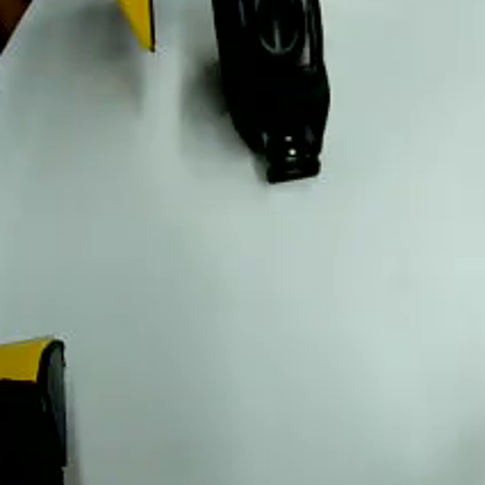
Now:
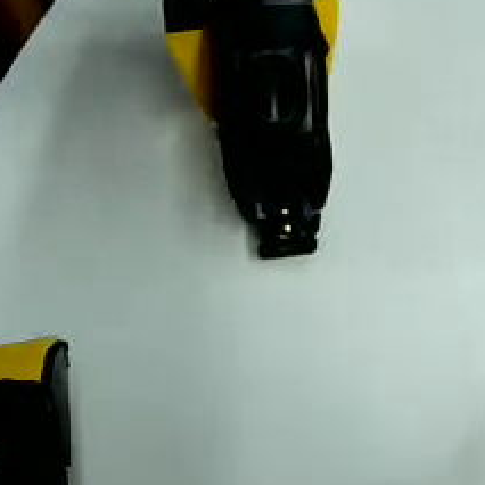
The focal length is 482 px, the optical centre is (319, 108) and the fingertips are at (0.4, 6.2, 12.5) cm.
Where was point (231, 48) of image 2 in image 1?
out of view
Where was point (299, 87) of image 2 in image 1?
[297, 20]
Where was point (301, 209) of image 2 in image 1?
[303, 134]
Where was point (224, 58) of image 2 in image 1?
[224, 3]
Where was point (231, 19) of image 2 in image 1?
out of view
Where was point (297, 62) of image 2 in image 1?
out of view
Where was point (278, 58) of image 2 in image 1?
out of view
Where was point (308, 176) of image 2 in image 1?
[309, 104]
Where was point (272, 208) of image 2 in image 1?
[276, 136]
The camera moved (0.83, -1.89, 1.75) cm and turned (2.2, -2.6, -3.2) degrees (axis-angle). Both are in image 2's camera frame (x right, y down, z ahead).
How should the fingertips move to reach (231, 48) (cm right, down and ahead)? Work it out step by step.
Same point in image 1: out of view, so can't triangulate
Depth ≈ 18.8 cm
Right of the camera = (x − centre x) × depth ÷ focal length = (231 − 319) × 18.8 ÷ 482 = -3.4 cm
Down from the camera = (y − centre y) × depth ÷ focal length = (48 − 108) × 18.8 ÷ 482 = -2.3 cm
Offset = (right, down, depth) − fingertips = (-3.4, -2.3, 18.8) − (0.4, 6.2, 12.5) = (-3.8, -8.5, 6.3) cm
Between the fingers? no
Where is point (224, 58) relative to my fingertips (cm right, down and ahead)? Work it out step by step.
Same point in image 1: (224, 3)
Lens distortion: small
Without the rotation = (224, 3) rotated by (-2.2, 2.6, 3.2) degrees = (253, 19)
Disparity in y = 19 − 58 = -39 px
Pixels from centre = 19 − 108 = -89 px
Depth = (focal length × move down − pixels from centre × move ahead) ÷ disparity = (482 × (-1.89) − (-89) × 1.75) ÷ (-39) = (-910.98 − (-155.75)) ÷ (-39) = -755.23 ÷ (-39) = 19.4 cm
Right of the camera = (x − centre x) × depth ÷ focal length = (224 − 319) × 19.4 ÷ 482 = -3.8 cm
Down from the camera = (y − centre y) × depth ÷ focal length = (58 − 108) × 19.4 ÷ 482 = -2.0 cm
Offset = (right, down, depth) − fingertips = (-3.8, -2.0, 19.4) − (0.4, 6.2, 12.5) = (-4.2, -8.2, 6.9) cm
Between the fingers? no
